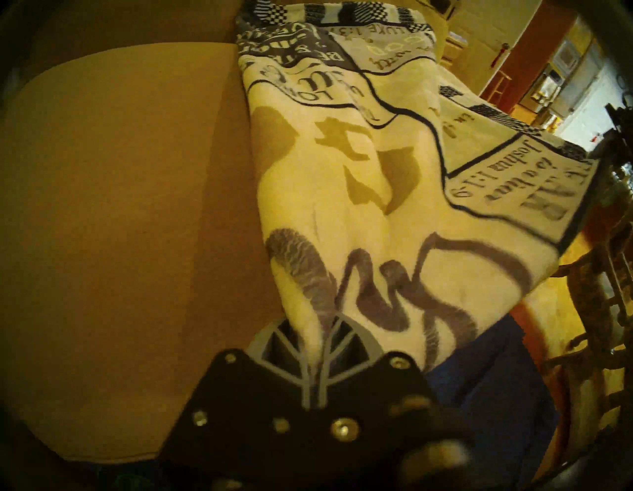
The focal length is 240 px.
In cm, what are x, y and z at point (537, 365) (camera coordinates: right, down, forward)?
(123.8, 67.0, 108.7)

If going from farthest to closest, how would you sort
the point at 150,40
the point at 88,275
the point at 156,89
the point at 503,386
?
the point at 503,386 → the point at 150,40 → the point at 156,89 → the point at 88,275

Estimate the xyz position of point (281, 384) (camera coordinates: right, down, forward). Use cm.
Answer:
(-1.0, 4.2, 6.9)

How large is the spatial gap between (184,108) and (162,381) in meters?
0.322

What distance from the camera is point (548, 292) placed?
56.50 inches

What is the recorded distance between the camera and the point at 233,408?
0.195 feet

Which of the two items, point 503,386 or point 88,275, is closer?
point 88,275

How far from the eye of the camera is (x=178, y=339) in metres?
0.172

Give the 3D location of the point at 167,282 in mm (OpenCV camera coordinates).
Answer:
(-122, 29, 188)

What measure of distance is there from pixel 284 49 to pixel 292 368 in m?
0.507

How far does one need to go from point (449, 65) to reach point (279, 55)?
7.760 feet

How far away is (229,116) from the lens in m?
0.313

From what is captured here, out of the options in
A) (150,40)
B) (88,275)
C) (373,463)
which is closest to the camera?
(373,463)

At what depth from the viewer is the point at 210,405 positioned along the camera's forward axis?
6.0 centimetres

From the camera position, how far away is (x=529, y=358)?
3.487 feet

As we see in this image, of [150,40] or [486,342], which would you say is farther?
[486,342]

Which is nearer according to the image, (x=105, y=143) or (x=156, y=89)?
(x=105, y=143)

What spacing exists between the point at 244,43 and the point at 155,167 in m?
0.358

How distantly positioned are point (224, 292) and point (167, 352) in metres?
0.063

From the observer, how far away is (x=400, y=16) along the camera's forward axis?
54.9cm

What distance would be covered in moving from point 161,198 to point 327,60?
37.2cm

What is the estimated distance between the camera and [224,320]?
189 mm

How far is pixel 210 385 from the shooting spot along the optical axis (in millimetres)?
67
